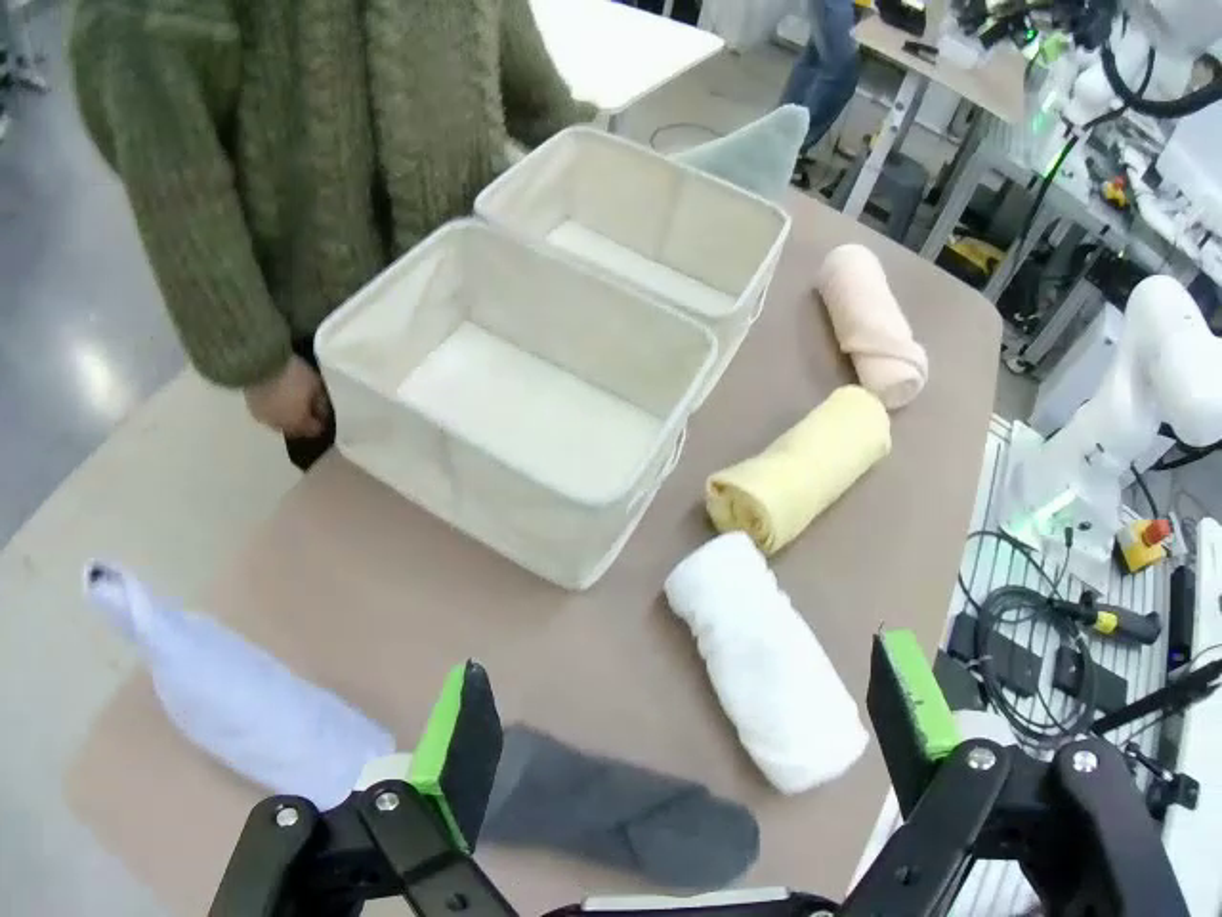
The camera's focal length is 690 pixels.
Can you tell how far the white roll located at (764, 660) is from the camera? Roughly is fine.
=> 50 centimeters
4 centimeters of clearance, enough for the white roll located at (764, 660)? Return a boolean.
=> false
